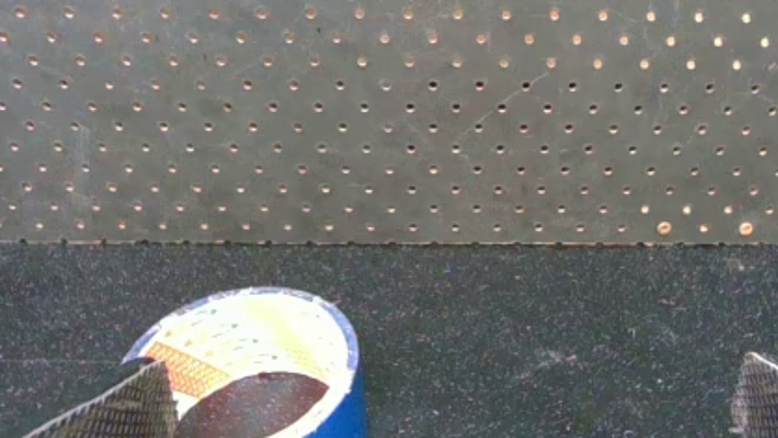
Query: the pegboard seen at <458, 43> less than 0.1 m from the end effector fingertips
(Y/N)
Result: N
